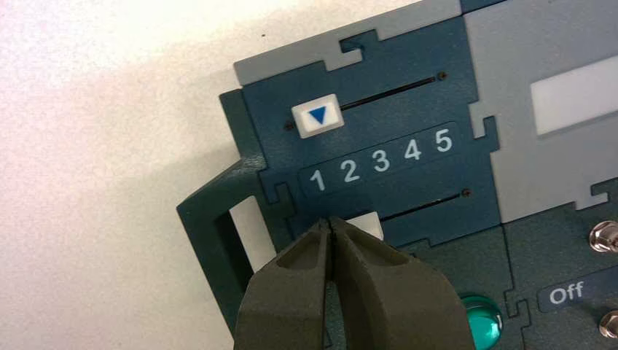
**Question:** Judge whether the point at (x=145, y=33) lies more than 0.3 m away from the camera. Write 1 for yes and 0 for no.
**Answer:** 0

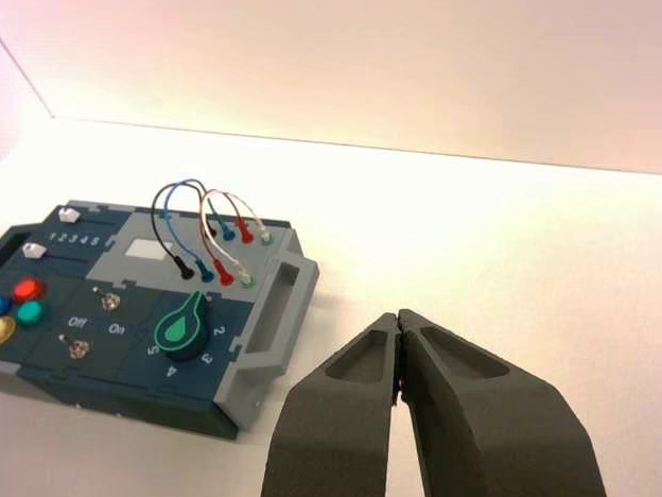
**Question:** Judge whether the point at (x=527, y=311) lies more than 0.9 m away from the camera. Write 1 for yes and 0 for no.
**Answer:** 0

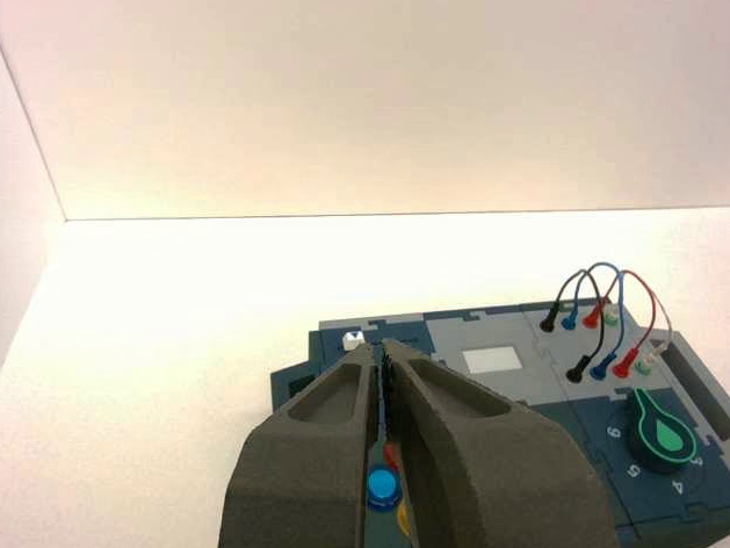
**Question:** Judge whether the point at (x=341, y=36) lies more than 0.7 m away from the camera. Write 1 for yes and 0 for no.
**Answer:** 0

